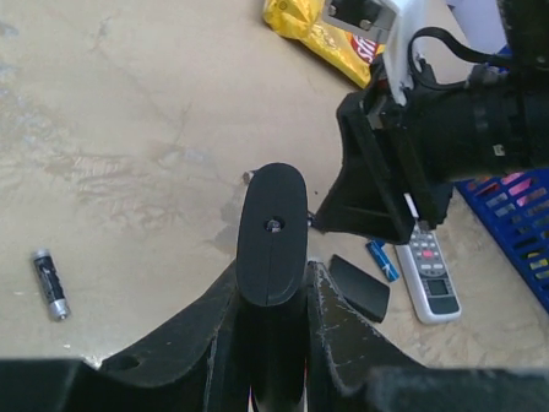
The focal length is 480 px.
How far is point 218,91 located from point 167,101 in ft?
0.188

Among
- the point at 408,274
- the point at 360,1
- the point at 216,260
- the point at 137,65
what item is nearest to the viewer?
the point at 360,1

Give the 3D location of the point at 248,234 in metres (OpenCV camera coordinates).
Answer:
(-0.006, 0.006, 0.103)

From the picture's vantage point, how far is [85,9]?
1.342 ft

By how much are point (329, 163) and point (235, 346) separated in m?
0.390

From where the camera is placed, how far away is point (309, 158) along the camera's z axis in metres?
0.471

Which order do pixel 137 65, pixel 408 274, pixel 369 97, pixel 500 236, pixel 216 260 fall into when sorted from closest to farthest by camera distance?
pixel 369 97 < pixel 216 260 < pixel 137 65 < pixel 408 274 < pixel 500 236

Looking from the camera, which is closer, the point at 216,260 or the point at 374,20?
the point at 374,20

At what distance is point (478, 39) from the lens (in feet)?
2.800

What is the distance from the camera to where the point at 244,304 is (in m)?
0.099

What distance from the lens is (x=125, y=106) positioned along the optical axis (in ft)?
1.267

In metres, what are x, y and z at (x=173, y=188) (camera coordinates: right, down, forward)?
(-0.078, -0.014, 0.375)

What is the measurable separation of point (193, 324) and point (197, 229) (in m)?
0.277

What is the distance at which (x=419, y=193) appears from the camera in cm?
27.2

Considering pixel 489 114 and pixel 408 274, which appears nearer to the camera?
pixel 489 114

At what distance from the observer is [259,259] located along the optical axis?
3.94 inches

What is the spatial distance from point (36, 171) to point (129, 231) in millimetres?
72

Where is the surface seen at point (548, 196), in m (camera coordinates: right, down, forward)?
(0.306, -0.010, 0.511)

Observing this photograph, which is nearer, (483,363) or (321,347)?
(321,347)

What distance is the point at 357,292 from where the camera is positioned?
1.363ft

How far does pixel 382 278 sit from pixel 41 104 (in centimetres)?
32.0

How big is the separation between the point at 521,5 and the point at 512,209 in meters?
0.402

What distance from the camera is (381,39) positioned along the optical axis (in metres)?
0.245
